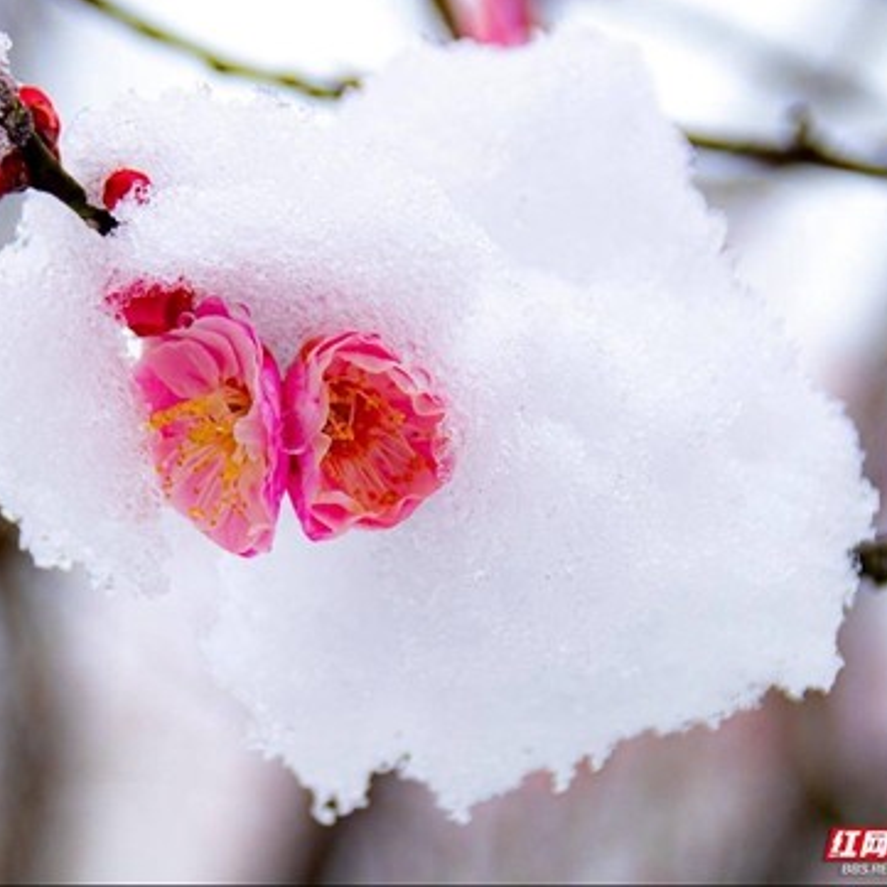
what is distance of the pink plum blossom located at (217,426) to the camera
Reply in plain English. Looks like 195 mm.
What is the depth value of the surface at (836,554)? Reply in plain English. That's 231 mm.
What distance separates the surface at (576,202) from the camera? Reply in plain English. It's 241 mm away.
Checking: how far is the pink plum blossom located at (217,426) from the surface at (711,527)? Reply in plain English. 63 mm or so.
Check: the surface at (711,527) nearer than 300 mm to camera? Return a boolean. True
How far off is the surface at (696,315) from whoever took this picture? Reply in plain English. Around 236 mm.
